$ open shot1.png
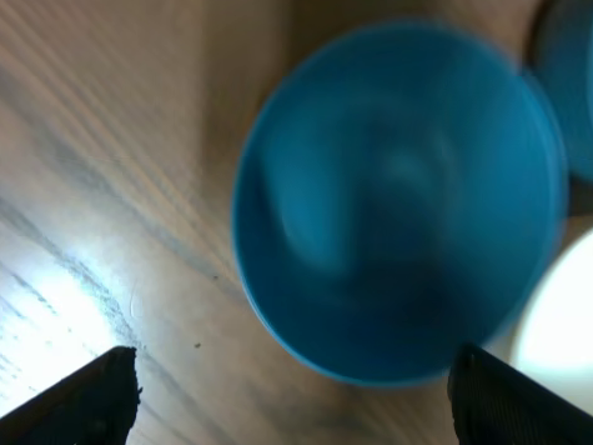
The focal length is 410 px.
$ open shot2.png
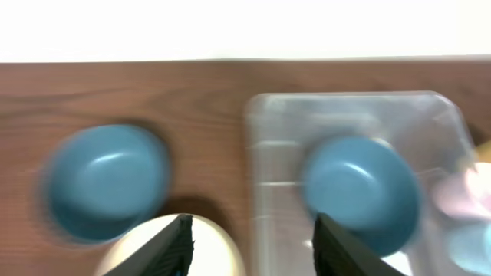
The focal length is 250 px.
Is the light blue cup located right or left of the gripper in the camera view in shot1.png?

Right

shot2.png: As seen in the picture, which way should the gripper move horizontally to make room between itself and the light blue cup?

Left

